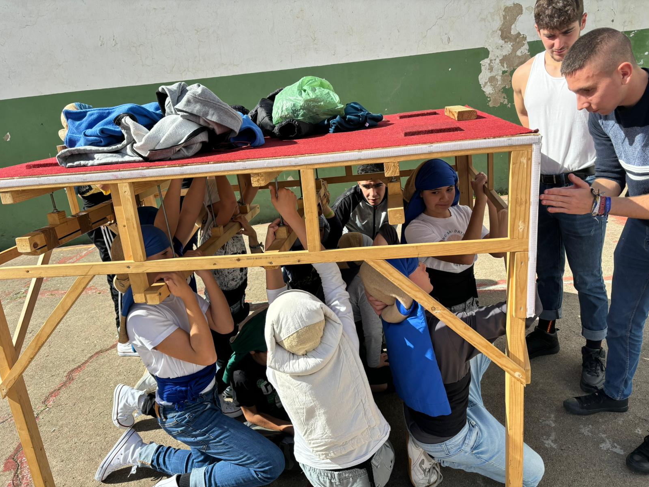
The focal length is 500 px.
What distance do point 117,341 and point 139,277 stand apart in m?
2.28

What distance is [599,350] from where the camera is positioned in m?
3.09

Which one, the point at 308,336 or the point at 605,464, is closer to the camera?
the point at 308,336

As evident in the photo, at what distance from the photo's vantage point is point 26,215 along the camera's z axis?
274 inches

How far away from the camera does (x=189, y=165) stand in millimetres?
1876

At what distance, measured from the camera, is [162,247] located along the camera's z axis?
7.56 ft

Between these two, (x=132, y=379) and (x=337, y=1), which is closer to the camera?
(x=132, y=379)

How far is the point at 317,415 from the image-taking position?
6.75ft

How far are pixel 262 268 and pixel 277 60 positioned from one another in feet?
8.82

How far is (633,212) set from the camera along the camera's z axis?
224 centimetres

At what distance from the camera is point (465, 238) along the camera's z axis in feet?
9.48

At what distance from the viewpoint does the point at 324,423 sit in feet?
6.77

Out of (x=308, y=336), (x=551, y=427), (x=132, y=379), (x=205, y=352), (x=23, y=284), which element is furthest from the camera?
(x=23, y=284)

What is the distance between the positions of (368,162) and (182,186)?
7.62ft

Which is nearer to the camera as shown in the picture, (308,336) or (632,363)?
(308,336)

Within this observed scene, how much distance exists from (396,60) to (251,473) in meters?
5.35

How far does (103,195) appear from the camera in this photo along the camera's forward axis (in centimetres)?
355

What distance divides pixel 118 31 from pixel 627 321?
20.5 ft

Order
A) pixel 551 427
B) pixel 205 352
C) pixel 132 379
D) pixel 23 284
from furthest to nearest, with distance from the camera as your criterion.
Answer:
pixel 23 284 → pixel 132 379 → pixel 551 427 → pixel 205 352

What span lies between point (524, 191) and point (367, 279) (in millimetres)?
805

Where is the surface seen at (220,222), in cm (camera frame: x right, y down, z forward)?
(-65, -13, 308)

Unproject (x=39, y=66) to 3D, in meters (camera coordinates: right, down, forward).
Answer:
(-3.62, -2.25, 6.30)

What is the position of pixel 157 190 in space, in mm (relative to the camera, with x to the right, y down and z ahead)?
(-998, -318, 2975)
